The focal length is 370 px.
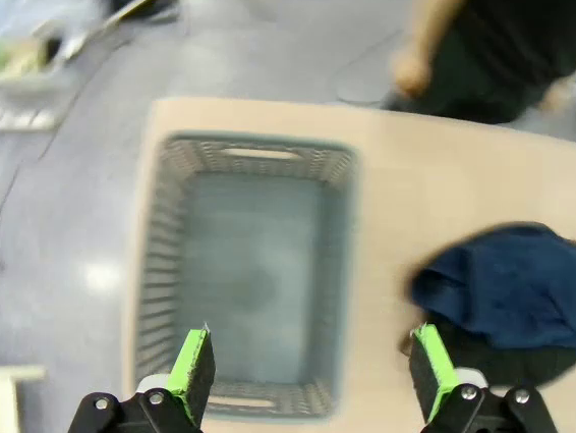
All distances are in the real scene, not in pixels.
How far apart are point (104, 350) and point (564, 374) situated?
1453 mm

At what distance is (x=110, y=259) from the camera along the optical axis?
1317mm

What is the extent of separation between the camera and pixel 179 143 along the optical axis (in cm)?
39.9

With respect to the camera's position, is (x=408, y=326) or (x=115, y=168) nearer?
(x=408, y=326)

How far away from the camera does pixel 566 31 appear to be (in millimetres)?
431

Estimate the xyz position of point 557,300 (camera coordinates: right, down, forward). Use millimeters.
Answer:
(391, 122, 426)

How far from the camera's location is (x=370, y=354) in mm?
475

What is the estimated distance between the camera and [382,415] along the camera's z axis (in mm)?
460

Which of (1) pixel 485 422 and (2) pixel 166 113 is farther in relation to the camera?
(2) pixel 166 113

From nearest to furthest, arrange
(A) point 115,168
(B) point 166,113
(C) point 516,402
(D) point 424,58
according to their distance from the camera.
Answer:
1. (C) point 516,402
2. (B) point 166,113
3. (D) point 424,58
4. (A) point 115,168

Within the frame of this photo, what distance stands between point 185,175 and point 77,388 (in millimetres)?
1290

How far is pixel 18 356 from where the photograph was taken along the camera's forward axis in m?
1.229

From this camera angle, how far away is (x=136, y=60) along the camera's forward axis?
1.451 meters

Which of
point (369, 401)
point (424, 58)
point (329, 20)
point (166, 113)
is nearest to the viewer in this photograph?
point (369, 401)

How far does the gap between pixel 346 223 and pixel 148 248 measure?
0.217m

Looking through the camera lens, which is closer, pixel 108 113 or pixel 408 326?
pixel 408 326

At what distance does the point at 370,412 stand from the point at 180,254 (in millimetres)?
345

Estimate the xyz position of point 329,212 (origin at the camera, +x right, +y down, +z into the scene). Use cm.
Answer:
(5.6, -0.6, 49.9)

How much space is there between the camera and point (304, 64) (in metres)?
1.472

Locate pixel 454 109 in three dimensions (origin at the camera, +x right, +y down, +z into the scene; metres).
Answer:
(0.364, -0.236, 0.733)

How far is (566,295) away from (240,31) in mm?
1550

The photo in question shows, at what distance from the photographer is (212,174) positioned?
502 millimetres

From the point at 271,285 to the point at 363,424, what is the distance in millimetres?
240
